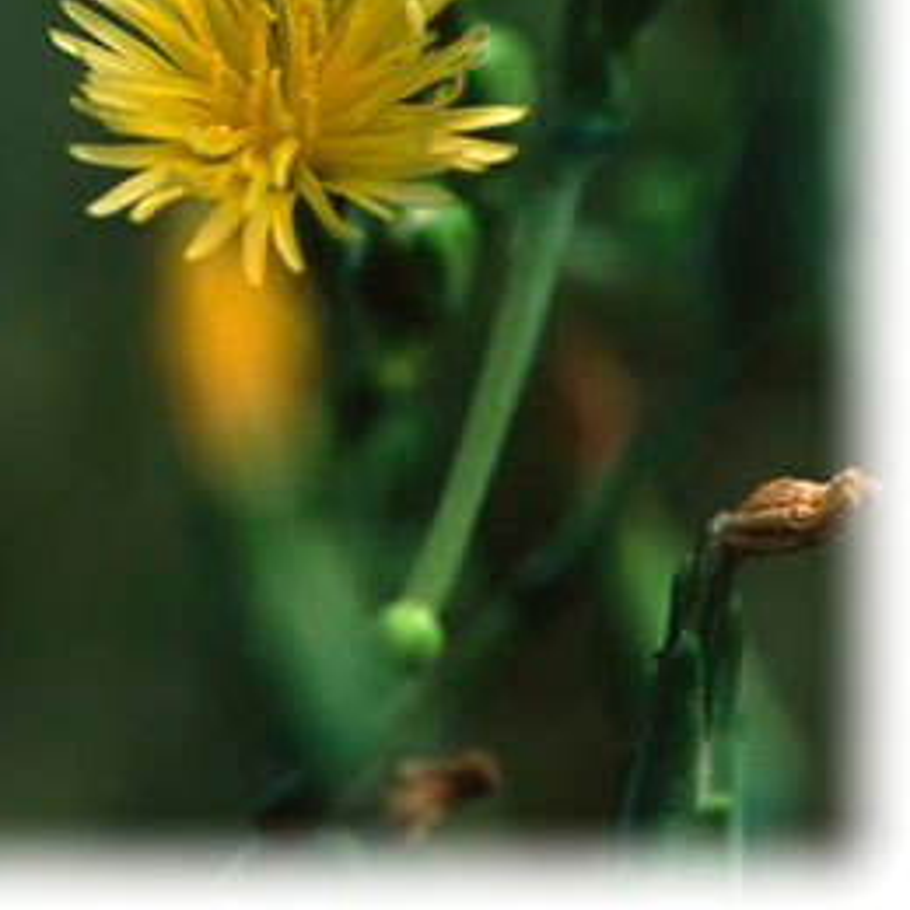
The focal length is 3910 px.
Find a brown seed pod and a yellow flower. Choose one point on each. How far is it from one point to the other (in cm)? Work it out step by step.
Brown seed pod: pixel (796, 512), depth ≈ 9.1 cm
Yellow flower: pixel (274, 54), depth ≈ 9.5 cm
Offset across the image ≈ 1.6 cm
Depth offset = 9.5 − 9.1 = 0.4 cm
Total distance = √(offset across the image² + depth offset²) = √(1.6² + 0.4²) = 1.6 cm
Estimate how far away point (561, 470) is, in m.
0.118
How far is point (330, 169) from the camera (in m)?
0.094
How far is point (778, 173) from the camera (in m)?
0.109
